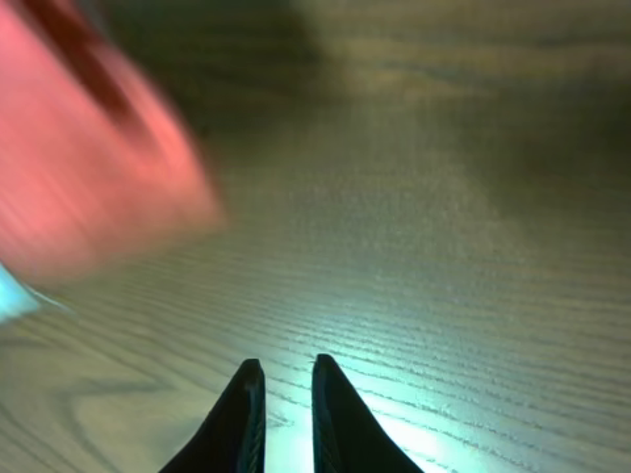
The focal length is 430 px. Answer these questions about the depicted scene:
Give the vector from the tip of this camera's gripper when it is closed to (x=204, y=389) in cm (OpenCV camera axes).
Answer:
(-6.0, 5.7, 15.7)

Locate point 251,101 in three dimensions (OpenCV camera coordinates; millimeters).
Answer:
(-38, -79, 247)

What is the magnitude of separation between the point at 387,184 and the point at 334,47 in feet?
0.26

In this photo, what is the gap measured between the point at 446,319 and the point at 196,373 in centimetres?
14.9

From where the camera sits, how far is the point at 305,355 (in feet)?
0.75

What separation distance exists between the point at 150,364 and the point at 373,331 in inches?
5.84

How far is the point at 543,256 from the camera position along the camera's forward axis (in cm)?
19.1

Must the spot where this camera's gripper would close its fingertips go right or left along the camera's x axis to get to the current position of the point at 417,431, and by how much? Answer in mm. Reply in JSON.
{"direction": "right", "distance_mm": 55}

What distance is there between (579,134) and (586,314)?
7.6 centimetres

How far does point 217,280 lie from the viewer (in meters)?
0.25

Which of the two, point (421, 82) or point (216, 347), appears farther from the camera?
point (216, 347)

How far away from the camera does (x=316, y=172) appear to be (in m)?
0.23

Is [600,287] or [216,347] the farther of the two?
[216,347]

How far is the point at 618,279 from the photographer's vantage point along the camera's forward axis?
18.2cm

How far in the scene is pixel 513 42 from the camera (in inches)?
7.82

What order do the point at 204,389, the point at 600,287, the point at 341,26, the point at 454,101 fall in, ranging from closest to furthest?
the point at 600,287, the point at 454,101, the point at 341,26, the point at 204,389

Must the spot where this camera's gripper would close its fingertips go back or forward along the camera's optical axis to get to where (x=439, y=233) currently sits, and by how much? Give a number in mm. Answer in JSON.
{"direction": "forward", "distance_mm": 112}

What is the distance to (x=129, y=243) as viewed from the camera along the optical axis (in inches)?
10.91

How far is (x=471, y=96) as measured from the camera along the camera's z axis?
204 millimetres

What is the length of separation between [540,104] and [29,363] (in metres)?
0.37

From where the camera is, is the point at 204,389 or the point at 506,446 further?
the point at 204,389

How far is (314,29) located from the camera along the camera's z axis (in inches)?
9.21

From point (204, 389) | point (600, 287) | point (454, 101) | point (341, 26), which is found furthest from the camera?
point (204, 389)

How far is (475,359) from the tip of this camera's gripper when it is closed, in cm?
13.3

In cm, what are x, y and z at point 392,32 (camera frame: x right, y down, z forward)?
(3.9, -10.4, 21.8)

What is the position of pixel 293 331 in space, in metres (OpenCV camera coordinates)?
(-0.012, 0.052, 0.232)

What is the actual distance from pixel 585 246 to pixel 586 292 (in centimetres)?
1.9
